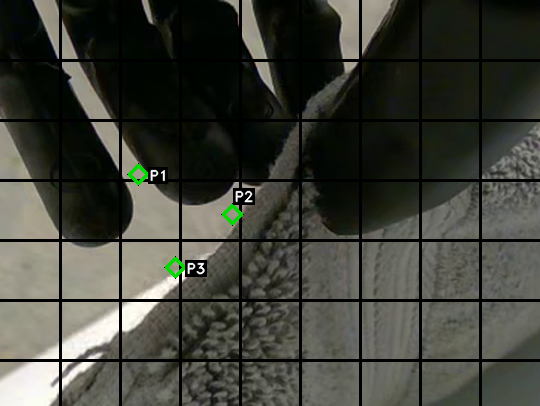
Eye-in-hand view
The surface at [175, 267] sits 75cm from the camera.
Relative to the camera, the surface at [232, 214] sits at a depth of 79cm.
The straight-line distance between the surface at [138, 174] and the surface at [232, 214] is 14cm.
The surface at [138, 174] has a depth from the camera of 72cm.
